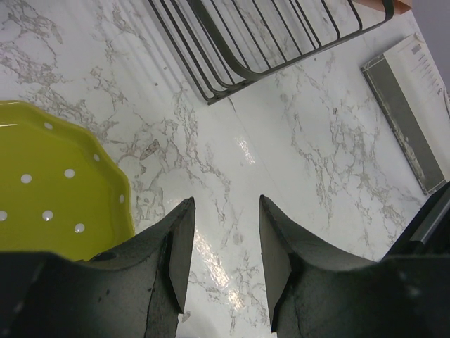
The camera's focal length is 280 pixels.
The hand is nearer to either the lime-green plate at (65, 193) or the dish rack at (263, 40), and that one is the lime-green plate.
